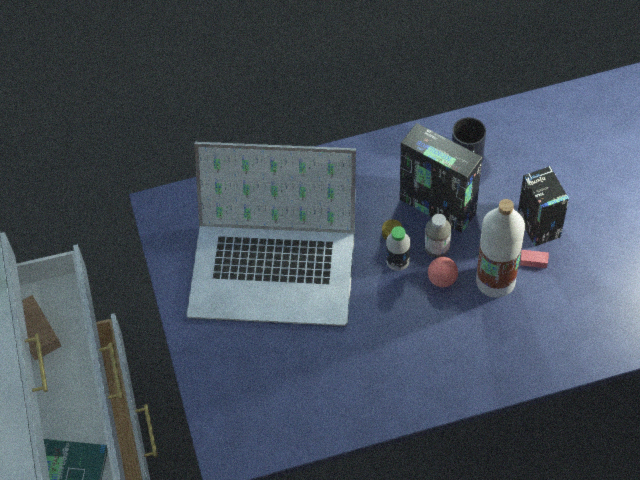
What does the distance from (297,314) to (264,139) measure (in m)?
1.333

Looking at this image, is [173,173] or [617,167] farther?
[173,173]

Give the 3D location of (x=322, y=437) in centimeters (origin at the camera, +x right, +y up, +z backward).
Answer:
(0.5, -41.6, -292.8)

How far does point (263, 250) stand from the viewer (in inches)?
124.30

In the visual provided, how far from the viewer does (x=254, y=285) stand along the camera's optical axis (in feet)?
10.209

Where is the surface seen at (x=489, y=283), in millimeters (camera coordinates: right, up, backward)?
(371, -95, -3041)

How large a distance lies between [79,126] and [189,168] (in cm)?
39.3

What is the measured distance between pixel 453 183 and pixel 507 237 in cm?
21.6

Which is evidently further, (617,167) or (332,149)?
(617,167)

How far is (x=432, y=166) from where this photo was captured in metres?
3.030

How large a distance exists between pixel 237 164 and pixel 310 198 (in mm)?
182

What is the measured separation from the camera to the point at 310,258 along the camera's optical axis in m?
3.141

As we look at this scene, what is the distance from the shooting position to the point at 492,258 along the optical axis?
2950 mm

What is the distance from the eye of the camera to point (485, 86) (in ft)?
14.376

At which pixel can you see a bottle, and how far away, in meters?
(398, 249), 3.055 meters

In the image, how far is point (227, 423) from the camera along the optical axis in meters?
2.953

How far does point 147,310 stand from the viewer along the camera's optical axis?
13.155 feet

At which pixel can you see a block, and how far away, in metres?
(534, 258), 3.108 metres

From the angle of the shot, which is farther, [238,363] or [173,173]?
[173,173]
